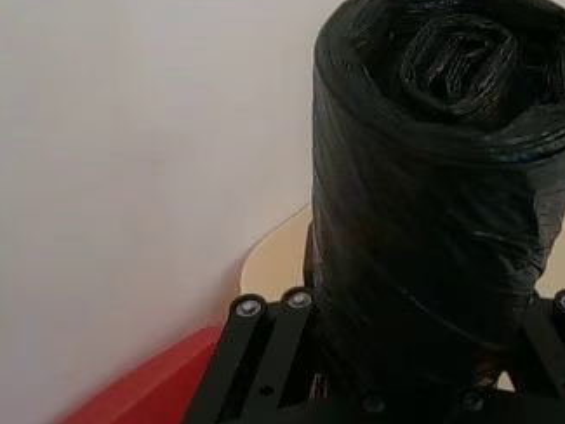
Along the camera's viewing axis, pixel column 70, row 374 is eleven inches out.
The real-world distance between pixel column 392, row 376 and pixel column 70, row 374 is approximately eight inches.
Measured from the camera, the farther of pixel column 178, row 112 and pixel column 538, row 186 is pixel column 178, row 112.
The photo places pixel column 402, row 132 at a depth of four inches.
Between pixel column 392, row 376 and pixel column 105, row 259, the object deeper in the scene is pixel column 105, row 259.
From where the picture was taken, pixel column 522, row 344 is about five inches away.
Measured point to point, pixel column 538, row 186 and pixel column 105, row 259 are nine inches apart.
